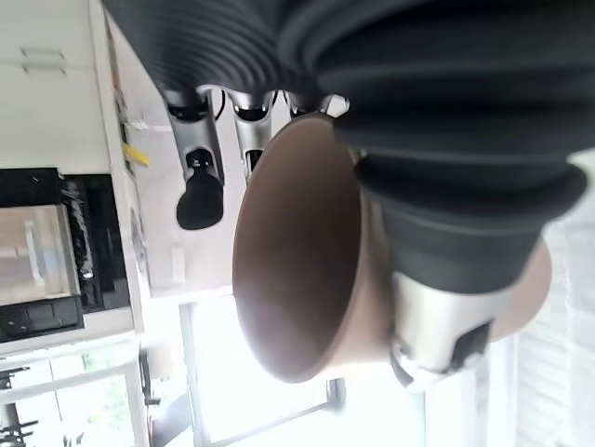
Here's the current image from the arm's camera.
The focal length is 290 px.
depth of the spot at pixel (x=92, y=307)
Measure in cm.
110.6
Camera distance of the spot at pixel (x=303, y=90)? Measure in cm.
9.6
Is the spot at pixel (x=575, y=346) or the spot at pixel (x=506, y=165) the nearer one?
spot at pixel (x=506, y=165)
